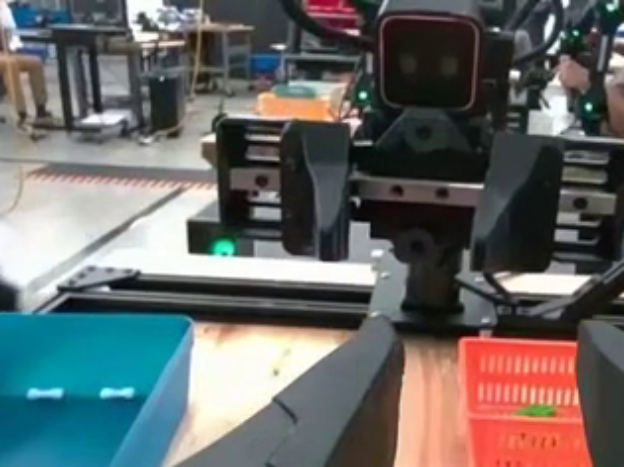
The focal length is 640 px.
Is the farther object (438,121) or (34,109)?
(34,109)

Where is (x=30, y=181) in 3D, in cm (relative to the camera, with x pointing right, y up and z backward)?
(-173.8, 33.0, -447.1)

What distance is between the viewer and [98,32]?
5229 mm

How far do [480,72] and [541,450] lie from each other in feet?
0.859

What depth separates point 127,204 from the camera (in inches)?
156.21

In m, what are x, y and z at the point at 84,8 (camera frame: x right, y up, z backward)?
(-1.688, 1.709, -5.309)

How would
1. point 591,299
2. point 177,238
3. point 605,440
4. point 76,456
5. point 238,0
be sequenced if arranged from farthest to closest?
1. point 238,0
2. point 177,238
3. point 591,299
4. point 76,456
5. point 605,440

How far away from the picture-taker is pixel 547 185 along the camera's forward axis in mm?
248

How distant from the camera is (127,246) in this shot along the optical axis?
10.881ft

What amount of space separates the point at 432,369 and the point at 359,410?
0.518 meters

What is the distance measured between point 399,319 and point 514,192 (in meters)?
0.399

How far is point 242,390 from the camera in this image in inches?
21.65

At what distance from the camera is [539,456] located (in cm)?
40.5

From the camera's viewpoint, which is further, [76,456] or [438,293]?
[438,293]

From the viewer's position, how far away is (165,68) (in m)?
5.449

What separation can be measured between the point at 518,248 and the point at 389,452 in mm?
173

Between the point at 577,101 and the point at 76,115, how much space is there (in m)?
4.725

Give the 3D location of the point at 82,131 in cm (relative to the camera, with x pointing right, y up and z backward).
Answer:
(-179.2, 81.5, -559.0)

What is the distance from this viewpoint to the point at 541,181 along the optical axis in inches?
9.67

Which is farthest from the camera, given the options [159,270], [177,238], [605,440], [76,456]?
[177,238]

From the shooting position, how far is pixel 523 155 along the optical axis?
0.812 feet

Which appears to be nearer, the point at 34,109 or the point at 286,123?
the point at 286,123

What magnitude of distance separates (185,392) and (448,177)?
314mm
